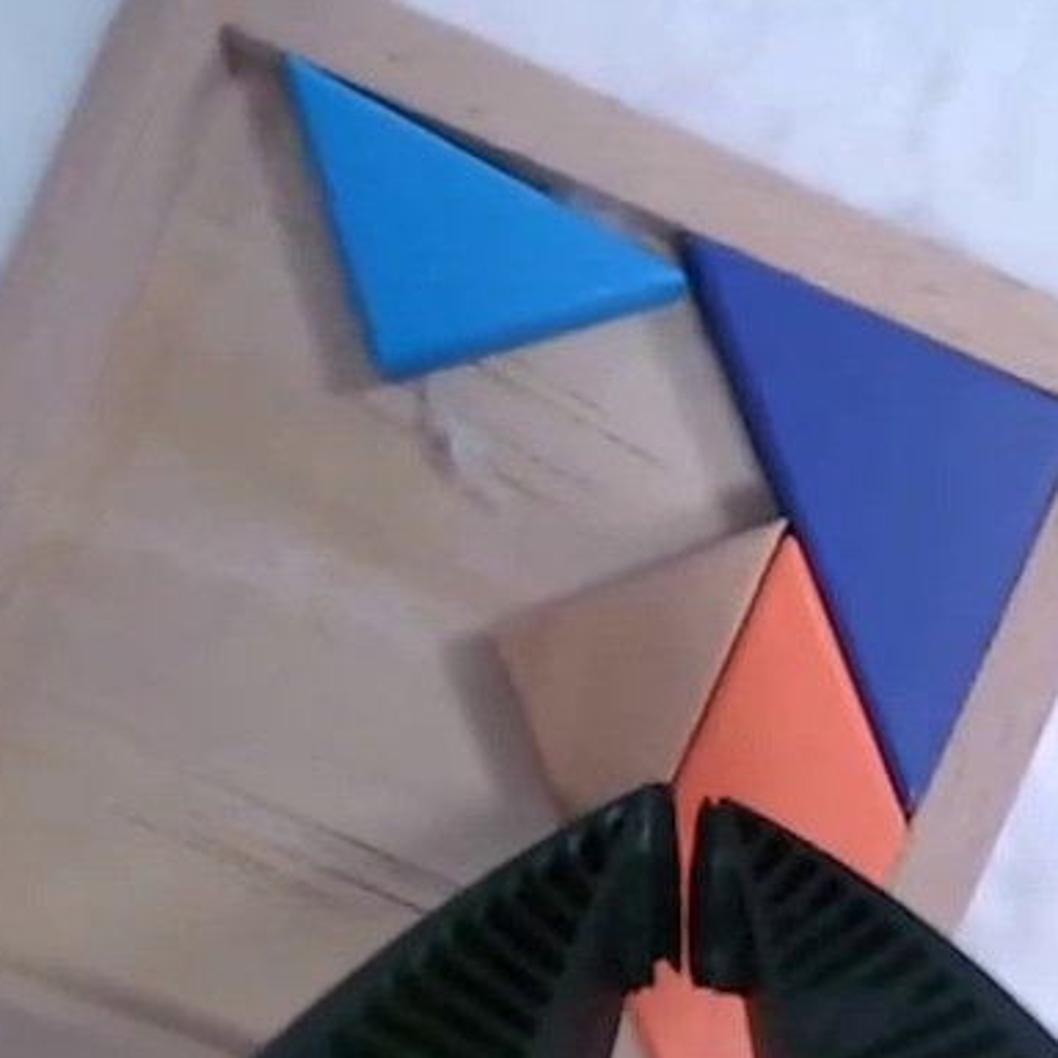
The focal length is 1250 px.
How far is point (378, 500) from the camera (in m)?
0.140
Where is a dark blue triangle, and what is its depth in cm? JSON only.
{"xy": [905, 491], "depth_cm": 13.7}
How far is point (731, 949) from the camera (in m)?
0.115
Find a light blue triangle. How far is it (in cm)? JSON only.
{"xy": [453, 238], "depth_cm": 13.3}
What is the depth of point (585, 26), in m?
0.142
